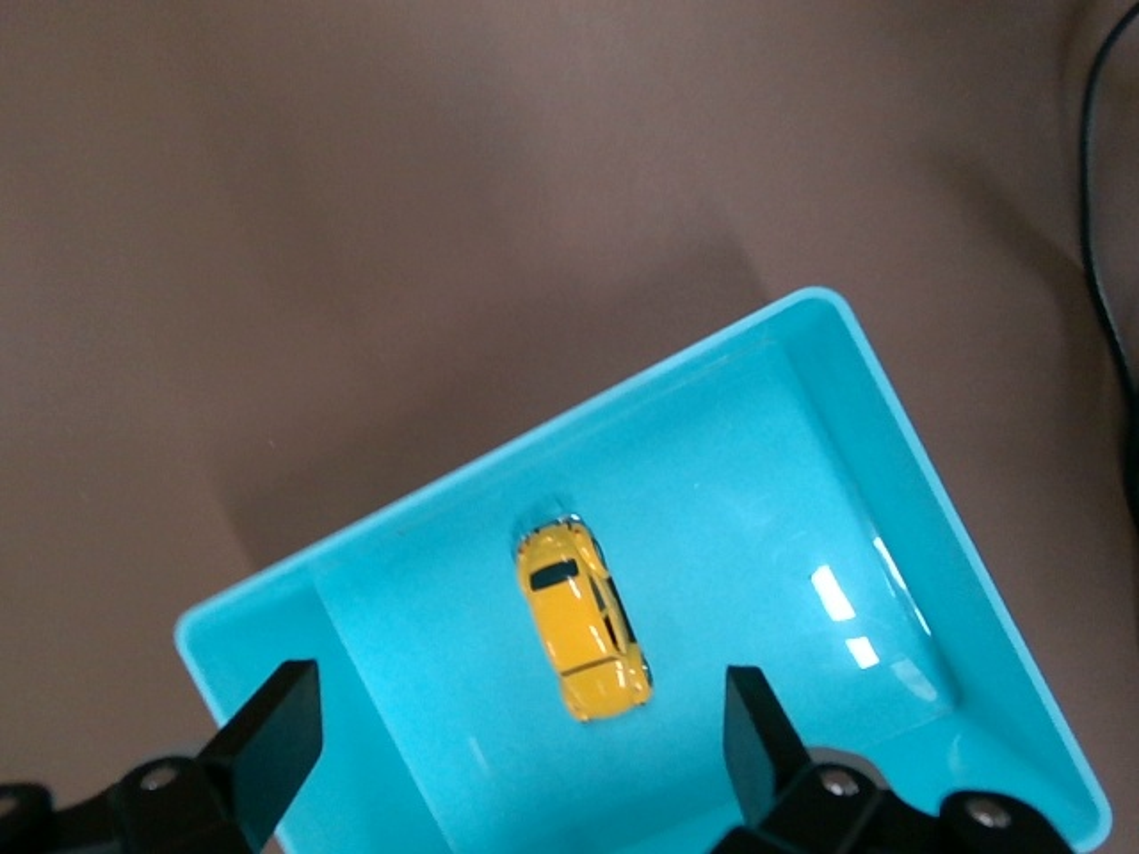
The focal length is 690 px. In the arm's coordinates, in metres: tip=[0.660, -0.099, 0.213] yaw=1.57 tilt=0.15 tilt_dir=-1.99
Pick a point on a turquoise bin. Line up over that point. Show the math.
Turquoise bin: at (926, 516)
Where the gripper would land: (602, 516)
Offset right in the image ≈ 0.138 m
Offset up in the image ≈ 0.015 m
Image right, in the arm's axes = (cos(yaw), sin(yaw)) = (cos(1.57), sin(1.57)) = (0.001, 1.000)
Image up, in the arm's axes = (-sin(yaw), cos(yaw)) = (-1.000, 0.001)
Move = offset right × image right + offset up × image up = 0.138 × (0.001, 1.000) + 0.015 × (-1.000, 0.001) = (-0.015, 0.138) m
New position = tip + move = (0.660, -0.099) + (-0.015, 0.138) = (0.645, 0.039) m
Distance to move = √((-0.015)² + 0.138²) = 0.139 m
Lined up before moving (within 0.02 m)? 0.139 ≥ 0.02, so no
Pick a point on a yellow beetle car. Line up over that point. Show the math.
Yellow beetle car: at (579, 618)
Where the gripper would land: (602, 516)
Offset right in the image ≈ -0.010 m
Offset up in the image ≈ -0.047 m
Image right, in the arm's axes = (cos(yaw), sin(yaw)) = (cos(1.57), sin(1.57)) = (0.001, 1.000)
Image up, in the arm's axes = (-sin(yaw), cos(yaw)) = (-1.000, 0.001)
Move = offset right × image right + offset up × image up = -0.010 × (0.001, 1.000) + (-0.047) × (-1.000, 0.001) = (0.047, -0.010) m
New position = tip + move = (0.660, -0.099) + (0.047, -0.010) = (0.707, -0.109) m
Distance to move = √(0.047² + (-0.010)²) = 0.048 m
Lined up before moving (within 0.02 m)? 0.048 ≥ 0.02, so no
